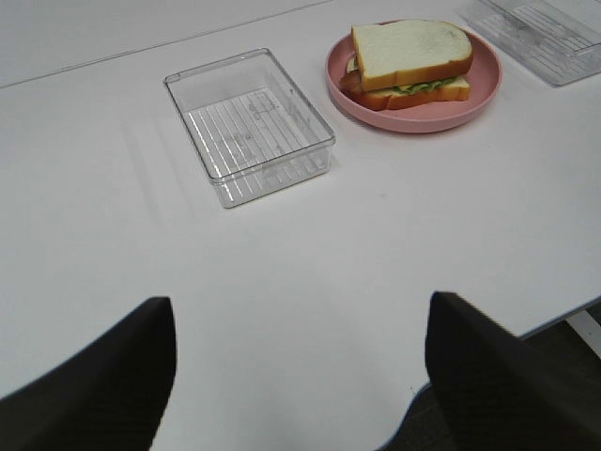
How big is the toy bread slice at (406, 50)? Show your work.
Physical size ≈ 13.2 cm
Opposite edges: (358, 58), (468, 41)
Size in the image = √((468 - 358)² + (58 - 41)²) = 111 px
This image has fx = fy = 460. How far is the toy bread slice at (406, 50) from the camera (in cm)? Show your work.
Depth = focal length × physical size / size in the image = 460 × 13.2 / 111 = 54.7 cm
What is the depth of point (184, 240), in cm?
44.8
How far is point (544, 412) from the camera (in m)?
0.069
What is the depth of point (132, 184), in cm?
49.8
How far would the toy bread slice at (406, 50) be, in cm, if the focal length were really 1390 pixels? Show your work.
Depth = focal length × physical size / size in the image = 1390 × 13.2 / 111 = 165.3 cm
